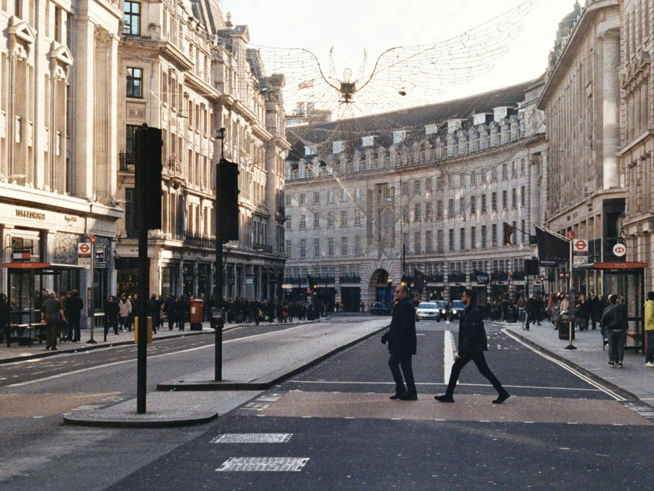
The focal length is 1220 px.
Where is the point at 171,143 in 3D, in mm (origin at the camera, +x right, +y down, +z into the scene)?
(-9034, -5961, 71379)

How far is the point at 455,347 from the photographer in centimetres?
3627

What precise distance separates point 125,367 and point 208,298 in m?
46.7

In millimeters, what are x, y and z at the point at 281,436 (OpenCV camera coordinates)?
(-484, 2039, 13054)

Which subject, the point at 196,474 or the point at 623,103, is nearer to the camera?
the point at 196,474

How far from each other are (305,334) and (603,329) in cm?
1817

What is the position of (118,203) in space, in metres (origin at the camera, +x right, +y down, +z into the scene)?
(-10.51, -2.11, 61.77)

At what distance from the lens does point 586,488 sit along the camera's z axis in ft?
31.9

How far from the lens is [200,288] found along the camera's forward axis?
261 feet

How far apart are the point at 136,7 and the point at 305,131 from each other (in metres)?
32.2

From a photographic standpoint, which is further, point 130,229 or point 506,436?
point 130,229

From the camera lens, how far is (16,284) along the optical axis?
1451 inches

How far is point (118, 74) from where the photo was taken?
215ft

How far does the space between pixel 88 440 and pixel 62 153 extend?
137ft

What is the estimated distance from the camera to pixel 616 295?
2730 cm

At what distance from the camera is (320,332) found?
5086 centimetres

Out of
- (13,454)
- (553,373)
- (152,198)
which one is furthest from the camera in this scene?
(553,373)

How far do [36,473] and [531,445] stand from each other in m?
5.03

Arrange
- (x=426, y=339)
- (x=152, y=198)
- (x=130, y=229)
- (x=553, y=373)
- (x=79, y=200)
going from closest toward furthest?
(x=152, y=198), (x=553, y=373), (x=426, y=339), (x=79, y=200), (x=130, y=229)

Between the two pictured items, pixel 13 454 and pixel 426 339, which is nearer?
pixel 13 454

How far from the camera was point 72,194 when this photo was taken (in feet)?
179

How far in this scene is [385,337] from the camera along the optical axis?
56.2 feet

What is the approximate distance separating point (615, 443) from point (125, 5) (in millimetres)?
58431
